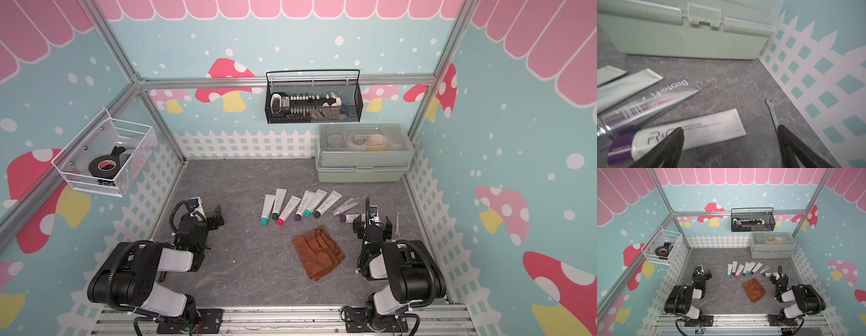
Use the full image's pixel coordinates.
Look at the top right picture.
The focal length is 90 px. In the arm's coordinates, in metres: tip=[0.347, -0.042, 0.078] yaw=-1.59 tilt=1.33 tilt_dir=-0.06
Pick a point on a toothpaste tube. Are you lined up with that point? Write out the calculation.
Toothpaste tube: at (713, 128)
Going straight down, the gripper lands at: (720, 156)
Offset right in the image ≈ -0.016 m
Offset up in the image ≈ 0.031 m
Image right, in the arm's axes = (cos(yaw), sin(yaw)) = (cos(-1.59), sin(-1.59)) = (-0.019, -1.000)
Image up, in the arm's axes = (-sin(yaw), cos(yaw)) = (1.000, -0.019)
Move = offset right · image right + offset up · image up = -0.016 · (-0.019, -1.000) + 0.031 · (1.000, -0.019) = (0.031, 0.015) m
Goal = tip + move = (0.347, -0.042) + (0.031, 0.015) = (0.378, -0.027) m
Distance to move = √(0.031² + 0.015²) = 0.034 m
Lined up (within 0.02 m)? 0.034 ≥ 0.02, so no
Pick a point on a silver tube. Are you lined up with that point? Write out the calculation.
Silver tube: at (655, 101)
Going straight down, the gripper lands at: (720, 156)
Offset right in the image ≈ -0.114 m
Offset up in the image ≈ 0.055 m
Image right, in the arm's axes = (cos(yaw), sin(yaw)) = (cos(-1.59), sin(-1.59)) = (-0.019, -1.000)
Image up, in the arm's axes = (-sin(yaw), cos(yaw)) = (1.000, -0.019)
Move = offset right · image right + offset up · image up = -0.114 · (-0.019, -1.000) + 0.055 · (1.000, -0.019) = (0.057, 0.113) m
Goal = tip + move = (0.347, -0.042) + (0.057, 0.113) = (0.404, 0.071) m
Distance to move = √(0.057² + 0.113²) = 0.127 m
Lined up (within 0.02 m)? 0.127 ≥ 0.02, so no
